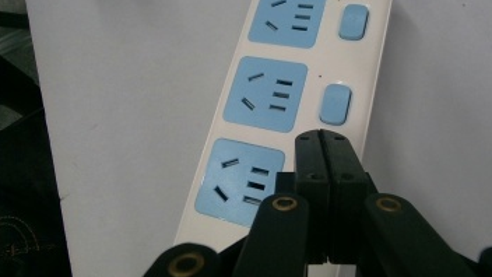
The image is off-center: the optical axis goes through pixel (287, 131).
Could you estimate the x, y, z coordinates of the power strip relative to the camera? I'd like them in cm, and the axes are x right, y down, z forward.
(0.6, -2.3, 13.9)
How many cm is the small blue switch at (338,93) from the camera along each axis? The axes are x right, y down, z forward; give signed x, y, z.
(2.3, -1.7, 13.3)
